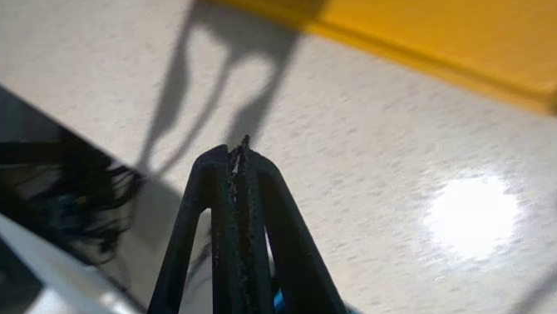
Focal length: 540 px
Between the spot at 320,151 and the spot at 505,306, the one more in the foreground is the spot at 505,306.
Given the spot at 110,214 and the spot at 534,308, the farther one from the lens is the spot at 110,214.
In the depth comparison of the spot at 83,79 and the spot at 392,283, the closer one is the spot at 392,283.
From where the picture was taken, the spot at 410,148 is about 37.6 centimeters away.
